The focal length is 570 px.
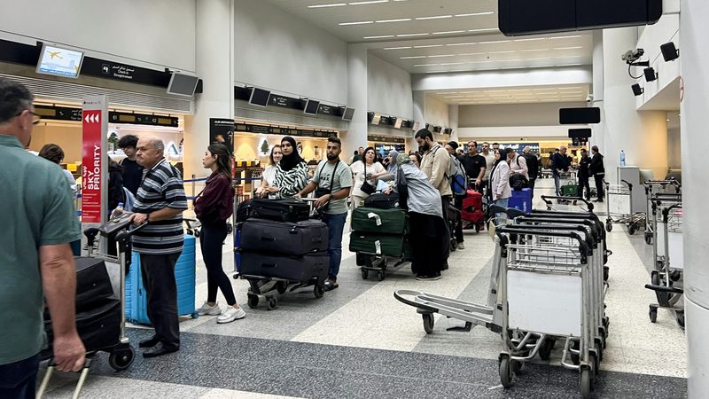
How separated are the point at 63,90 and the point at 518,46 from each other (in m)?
17.5

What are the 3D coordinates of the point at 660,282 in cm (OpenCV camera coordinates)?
(292, 79, 539)

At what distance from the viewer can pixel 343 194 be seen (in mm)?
6059

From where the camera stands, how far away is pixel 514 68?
27.4 m

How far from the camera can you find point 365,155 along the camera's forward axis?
30.7ft

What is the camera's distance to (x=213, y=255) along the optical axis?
4.91 meters

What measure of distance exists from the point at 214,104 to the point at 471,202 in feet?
20.4

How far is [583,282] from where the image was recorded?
3.23 m

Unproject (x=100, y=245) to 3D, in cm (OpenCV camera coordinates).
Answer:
(-199, 36, 444)

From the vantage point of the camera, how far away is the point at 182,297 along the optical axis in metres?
4.95

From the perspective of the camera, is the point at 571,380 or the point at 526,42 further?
the point at 526,42

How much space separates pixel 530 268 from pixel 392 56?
22.3 m

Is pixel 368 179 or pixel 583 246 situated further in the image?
pixel 368 179

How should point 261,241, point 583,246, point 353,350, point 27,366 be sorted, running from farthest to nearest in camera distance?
point 261,241, point 353,350, point 583,246, point 27,366

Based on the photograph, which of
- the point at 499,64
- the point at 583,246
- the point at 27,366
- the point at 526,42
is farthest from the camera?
the point at 499,64

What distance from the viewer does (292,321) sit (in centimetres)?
493

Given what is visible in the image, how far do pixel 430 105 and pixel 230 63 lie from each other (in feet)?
69.4

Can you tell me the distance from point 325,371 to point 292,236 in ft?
5.58

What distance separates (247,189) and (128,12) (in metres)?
5.34

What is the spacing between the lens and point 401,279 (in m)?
6.70

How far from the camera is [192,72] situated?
12.9 m

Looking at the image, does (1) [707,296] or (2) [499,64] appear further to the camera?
(2) [499,64]

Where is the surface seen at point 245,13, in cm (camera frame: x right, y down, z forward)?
(-289, -490, 1493)
